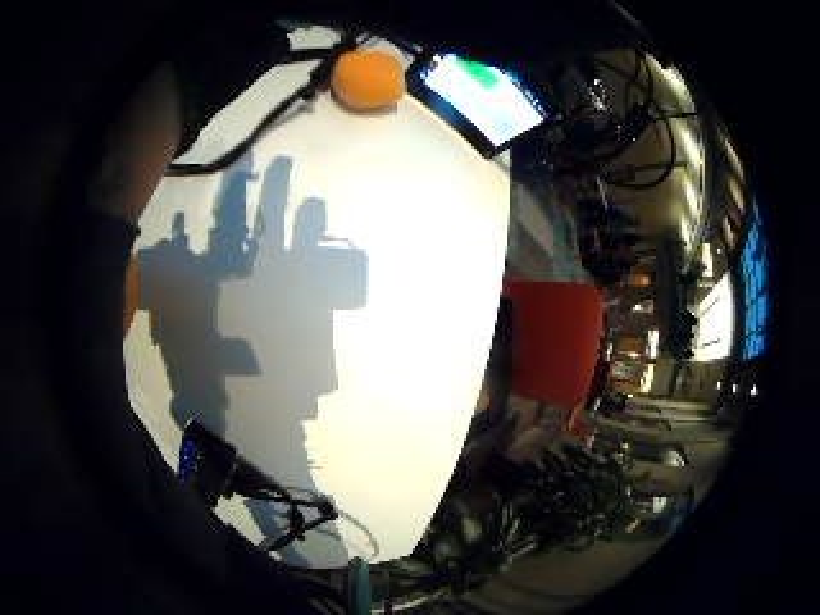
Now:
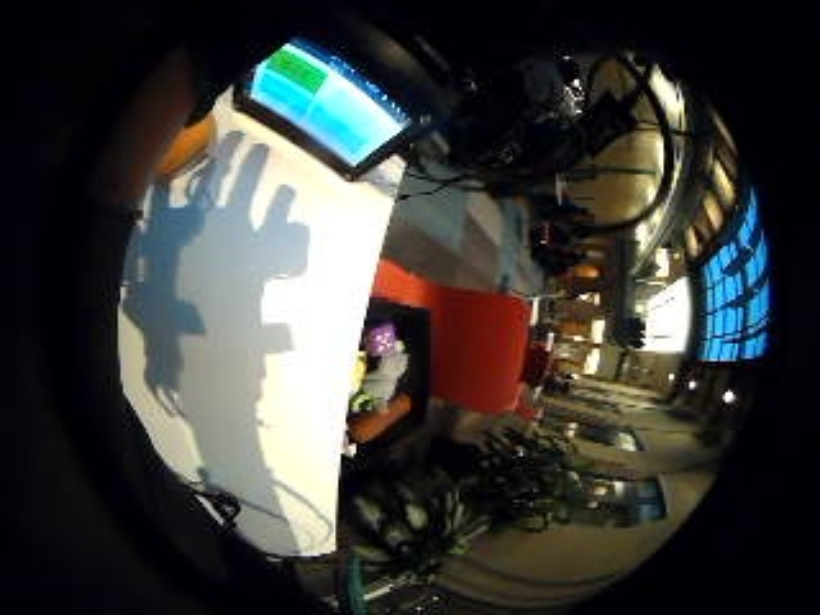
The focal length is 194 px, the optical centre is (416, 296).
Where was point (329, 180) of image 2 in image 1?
[468, 157]
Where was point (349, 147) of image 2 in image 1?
[497, 131]
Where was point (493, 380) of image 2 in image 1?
[573, 370]
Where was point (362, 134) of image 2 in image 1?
[512, 122]
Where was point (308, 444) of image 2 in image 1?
[456, 389]
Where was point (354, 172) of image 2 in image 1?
[494, 151]
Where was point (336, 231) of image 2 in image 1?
[485, 191]
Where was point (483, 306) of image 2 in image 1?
[559, 296]
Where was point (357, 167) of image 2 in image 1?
[497, 148]
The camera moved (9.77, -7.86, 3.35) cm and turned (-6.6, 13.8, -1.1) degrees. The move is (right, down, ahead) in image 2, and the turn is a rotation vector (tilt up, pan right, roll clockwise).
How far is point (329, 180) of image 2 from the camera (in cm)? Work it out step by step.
In image 1: (468, 157)
Lens distortion: too large to triangulate
Depth by eye ≈ 13.9 cm
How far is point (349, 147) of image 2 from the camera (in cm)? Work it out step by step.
In image 1: (497, 131)
Lens distortion: too large to triangulate
Depth by eye ≈ 11.1 cm
